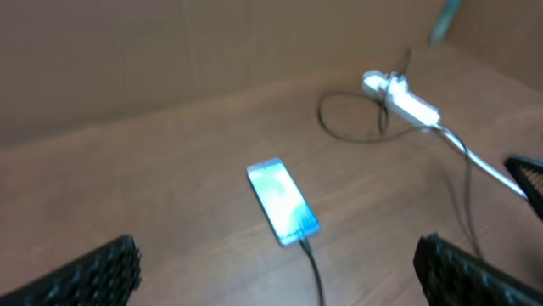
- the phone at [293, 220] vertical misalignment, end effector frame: down 233 millimetres
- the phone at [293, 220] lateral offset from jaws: right 35 millimetres
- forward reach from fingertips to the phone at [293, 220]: 297 millimetres
